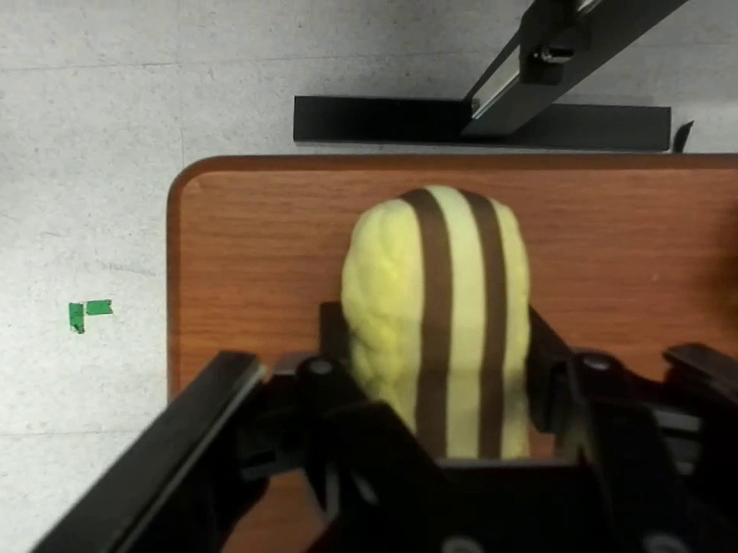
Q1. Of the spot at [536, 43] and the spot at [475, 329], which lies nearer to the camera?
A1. Pretty sure it's the spot at [475, 329].

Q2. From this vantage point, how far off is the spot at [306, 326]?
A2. About 18.8 cm from the camera.

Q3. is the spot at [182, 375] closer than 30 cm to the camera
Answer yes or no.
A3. Yes.

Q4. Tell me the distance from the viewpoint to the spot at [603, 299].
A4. Its depth is about 19.4 cm.

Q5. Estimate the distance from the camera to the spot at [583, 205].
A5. About 19.3 cm from the camera.

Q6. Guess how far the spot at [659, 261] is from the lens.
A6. I'd say 19.5 cm.

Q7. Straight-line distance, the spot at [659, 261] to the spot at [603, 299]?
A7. roughly 2.2 cm

